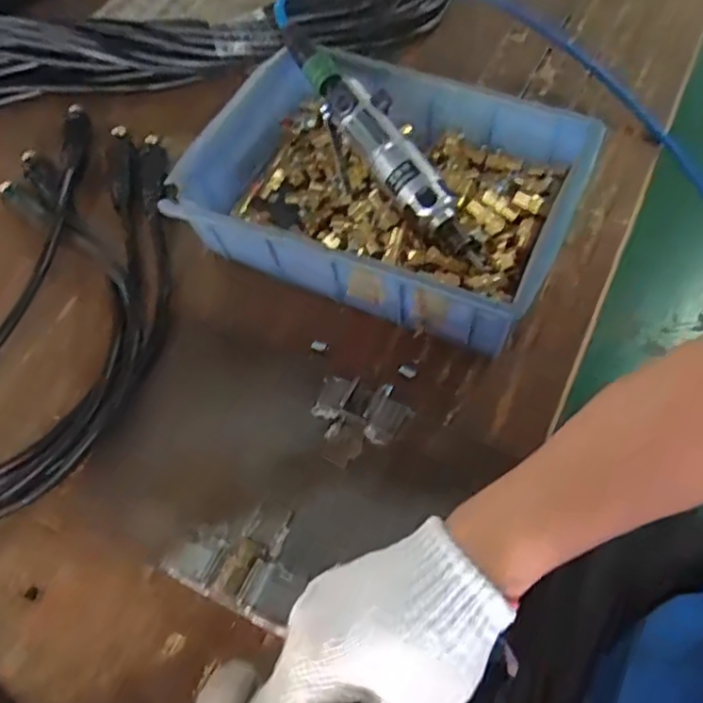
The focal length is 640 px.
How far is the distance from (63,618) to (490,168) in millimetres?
477

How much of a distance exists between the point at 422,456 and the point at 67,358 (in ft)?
1.008

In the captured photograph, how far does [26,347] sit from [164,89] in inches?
12.66

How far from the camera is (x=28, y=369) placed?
1.708ft

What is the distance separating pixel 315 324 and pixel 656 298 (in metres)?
1.100

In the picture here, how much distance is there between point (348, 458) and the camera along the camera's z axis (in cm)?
44.6

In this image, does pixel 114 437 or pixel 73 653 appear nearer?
pixel 73 653

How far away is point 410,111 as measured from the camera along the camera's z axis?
22.56 inches

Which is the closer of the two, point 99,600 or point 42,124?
point 99,600

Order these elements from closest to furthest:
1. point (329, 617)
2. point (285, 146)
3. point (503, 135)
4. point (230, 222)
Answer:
point (329, 617)
point (230, 222)
point (503, 135)
point (285, 146)

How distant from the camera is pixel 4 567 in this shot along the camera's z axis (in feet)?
1.448

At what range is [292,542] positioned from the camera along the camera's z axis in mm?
425

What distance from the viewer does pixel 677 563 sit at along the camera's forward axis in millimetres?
508

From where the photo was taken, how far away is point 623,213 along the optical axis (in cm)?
57.0

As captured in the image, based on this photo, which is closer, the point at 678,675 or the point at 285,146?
the point at 678,675

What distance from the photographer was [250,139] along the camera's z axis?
58.0 cm

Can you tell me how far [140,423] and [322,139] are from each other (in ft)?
1.000

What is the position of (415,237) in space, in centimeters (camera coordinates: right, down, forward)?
(5.1, -9.3, 51.4)

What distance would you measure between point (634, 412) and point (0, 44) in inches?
26.94

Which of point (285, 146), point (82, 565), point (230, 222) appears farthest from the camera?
point (285, 146)

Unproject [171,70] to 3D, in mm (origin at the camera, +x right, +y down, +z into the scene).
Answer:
(-189, -296, 668)

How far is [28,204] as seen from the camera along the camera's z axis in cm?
59.2

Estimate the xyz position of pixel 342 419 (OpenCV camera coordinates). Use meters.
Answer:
(-0.007, 0.050, 0.464)
